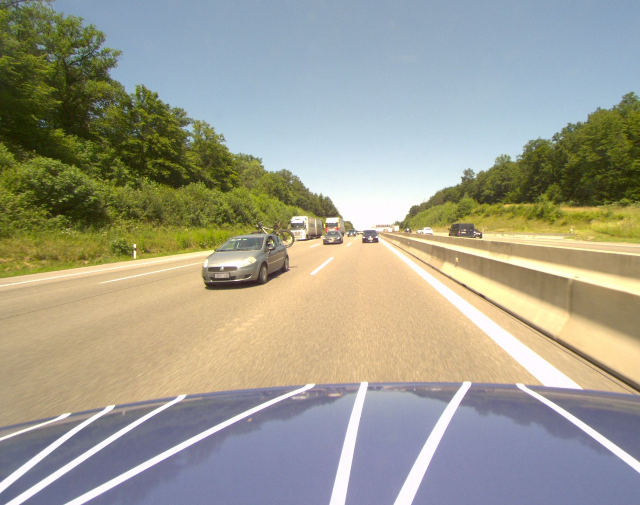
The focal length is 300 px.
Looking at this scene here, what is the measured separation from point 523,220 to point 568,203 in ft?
46.0

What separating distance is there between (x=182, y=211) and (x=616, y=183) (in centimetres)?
7066

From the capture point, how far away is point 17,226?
2130 cm

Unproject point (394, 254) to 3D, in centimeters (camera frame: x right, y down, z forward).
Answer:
(468, 9, 1798)

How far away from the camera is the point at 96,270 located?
18.1 meters

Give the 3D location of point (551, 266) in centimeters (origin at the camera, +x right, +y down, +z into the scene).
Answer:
(609, 37, 717)

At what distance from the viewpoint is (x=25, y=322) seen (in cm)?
732

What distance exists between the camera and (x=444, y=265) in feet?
30.9

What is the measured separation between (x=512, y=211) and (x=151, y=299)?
7581cm

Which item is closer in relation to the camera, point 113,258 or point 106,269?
point 106,269

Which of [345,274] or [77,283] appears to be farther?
[77,283]

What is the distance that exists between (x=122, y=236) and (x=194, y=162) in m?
40.0

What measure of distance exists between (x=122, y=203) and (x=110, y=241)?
5745 mm

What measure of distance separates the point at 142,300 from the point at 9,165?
27006mm

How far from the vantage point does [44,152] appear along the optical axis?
34.5 m

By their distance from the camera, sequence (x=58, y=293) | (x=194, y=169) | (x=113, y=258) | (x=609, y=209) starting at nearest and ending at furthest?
(x=58, y=293) → (x=113, y=258) → (x=609, y=209) → (x=194, y=169)

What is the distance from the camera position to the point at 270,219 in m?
69.6

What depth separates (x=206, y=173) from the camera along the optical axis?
75.3 meters

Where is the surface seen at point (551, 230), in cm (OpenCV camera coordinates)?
(3502, -326, 4089)

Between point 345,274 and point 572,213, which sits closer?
point 345,274

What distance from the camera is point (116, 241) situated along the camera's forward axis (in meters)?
24.9

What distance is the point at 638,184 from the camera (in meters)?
47.9

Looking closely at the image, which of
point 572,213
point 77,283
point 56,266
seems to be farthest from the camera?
point 572,213
